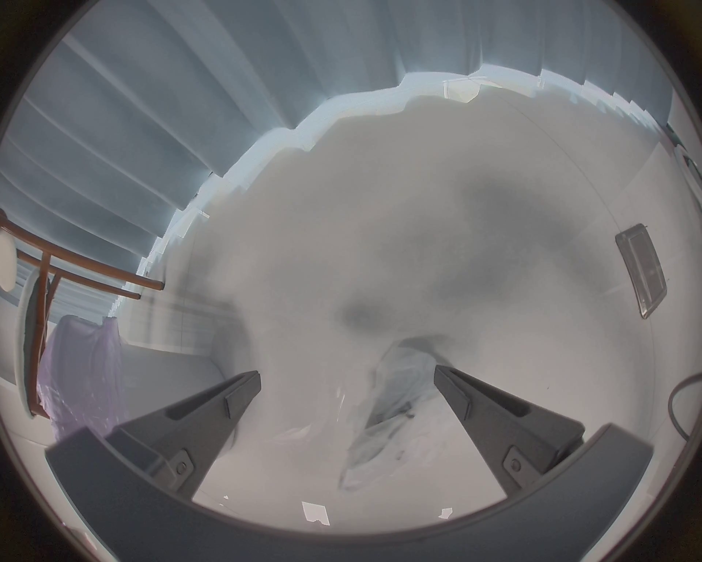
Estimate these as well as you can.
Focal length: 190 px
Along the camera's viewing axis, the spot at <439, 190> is 21 centimeters out.
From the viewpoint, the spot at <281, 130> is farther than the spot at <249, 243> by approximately 7 centimeters.
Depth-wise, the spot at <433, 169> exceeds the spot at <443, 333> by 6 centimeters.
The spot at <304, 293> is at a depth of 24 centimeters.
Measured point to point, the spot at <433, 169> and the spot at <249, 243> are 32 centimeters apart.
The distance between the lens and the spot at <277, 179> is 34 centimeters.
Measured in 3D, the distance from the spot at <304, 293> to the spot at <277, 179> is 26 centimeters.
